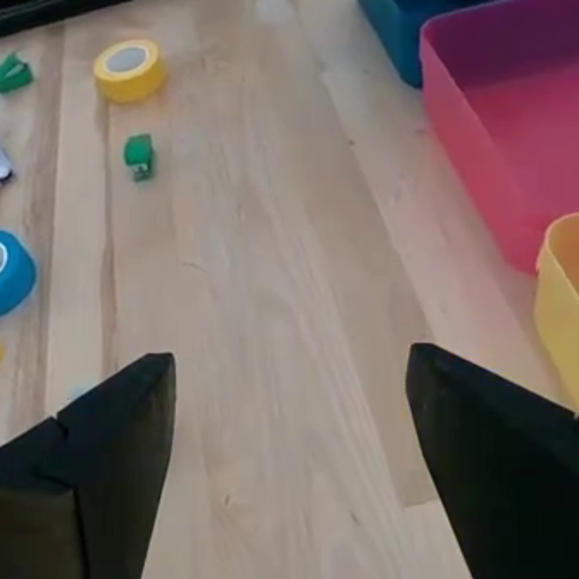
Before I do anything, I need to know how wide the yellow tape roll near [128, 69] is. I need it in centimeters. Answer: 6.1
How far does the camera sit from the yellow tape roll near [128, 69]? I need it in centimeters. Answer: 50.5
